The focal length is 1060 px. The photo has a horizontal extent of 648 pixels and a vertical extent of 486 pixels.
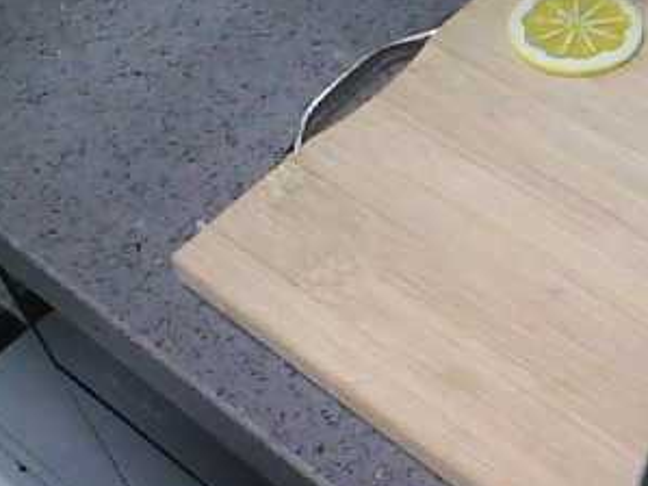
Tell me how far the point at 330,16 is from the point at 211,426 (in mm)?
210

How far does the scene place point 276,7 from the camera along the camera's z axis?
51.8cm

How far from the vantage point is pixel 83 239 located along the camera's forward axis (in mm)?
439

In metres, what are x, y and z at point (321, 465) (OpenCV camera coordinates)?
(-0.001, 0.076, 0.366)

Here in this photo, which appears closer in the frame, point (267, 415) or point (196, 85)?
point (267, 415)

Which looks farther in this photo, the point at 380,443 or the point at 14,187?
the point at 14,187

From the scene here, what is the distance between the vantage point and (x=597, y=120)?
433 mm

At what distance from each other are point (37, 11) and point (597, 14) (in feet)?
0.867

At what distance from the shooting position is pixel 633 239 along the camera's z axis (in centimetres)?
39.5

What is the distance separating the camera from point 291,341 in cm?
38.3

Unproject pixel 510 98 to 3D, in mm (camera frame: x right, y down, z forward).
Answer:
(78, -60, 445)

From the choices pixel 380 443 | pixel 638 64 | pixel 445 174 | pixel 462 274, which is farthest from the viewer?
pixel 638 64

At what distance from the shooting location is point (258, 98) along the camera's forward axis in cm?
48.0

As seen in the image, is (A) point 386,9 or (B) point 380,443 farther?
(A) point 386,9

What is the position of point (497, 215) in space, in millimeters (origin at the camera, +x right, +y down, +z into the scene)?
(67, -10, 408)

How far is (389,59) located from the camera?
1.584ft

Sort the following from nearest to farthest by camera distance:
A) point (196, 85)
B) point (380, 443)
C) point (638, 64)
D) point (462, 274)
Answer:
point (380, 443) → point (462, 274) → point (638, 64) → point (196, 85)

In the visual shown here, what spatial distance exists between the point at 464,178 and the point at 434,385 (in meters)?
0.094

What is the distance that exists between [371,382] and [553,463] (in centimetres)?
6.8

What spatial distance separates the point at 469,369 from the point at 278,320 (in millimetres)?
72

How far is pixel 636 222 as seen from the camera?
0.400 meters

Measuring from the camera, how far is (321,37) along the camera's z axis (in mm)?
502

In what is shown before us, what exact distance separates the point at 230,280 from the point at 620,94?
181 millimetres
